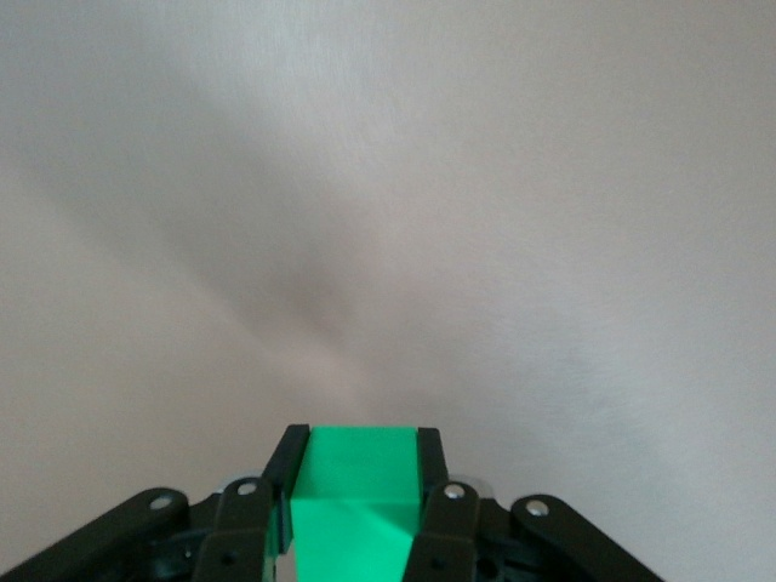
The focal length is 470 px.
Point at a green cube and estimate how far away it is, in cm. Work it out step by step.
Pixel: (357, 491)
Edge pixels: (291, 504), (420, 504)
Size in pixels = 420 − 291 = 129 px
Physical size ≈ 3.2 cm
Distance = focal length × physical size / size in pixels = 470 × 3.2 / 129 = 11.7 cm
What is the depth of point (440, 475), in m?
0.127
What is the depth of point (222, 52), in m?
0.219
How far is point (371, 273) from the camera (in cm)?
23.6
